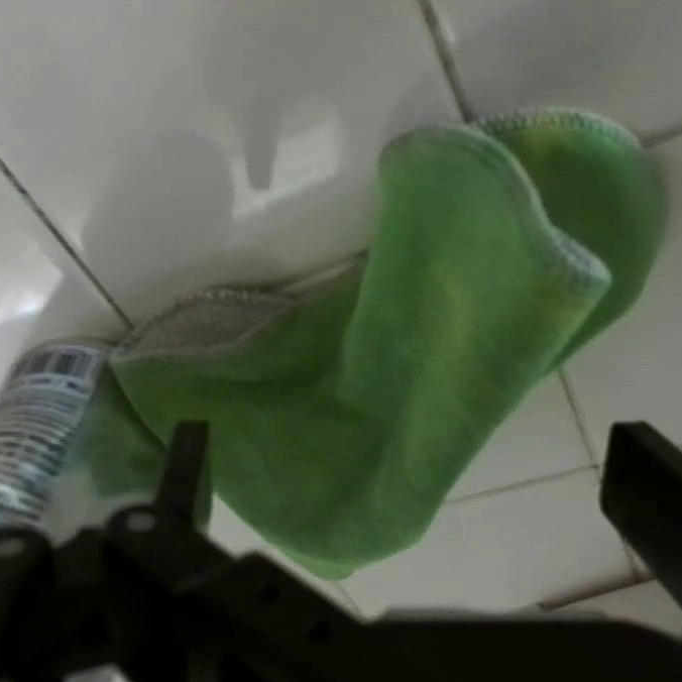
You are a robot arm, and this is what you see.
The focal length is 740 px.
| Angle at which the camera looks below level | 50° |
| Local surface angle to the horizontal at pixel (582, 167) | 11° |
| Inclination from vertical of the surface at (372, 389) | 50° |
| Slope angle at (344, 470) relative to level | 43° |
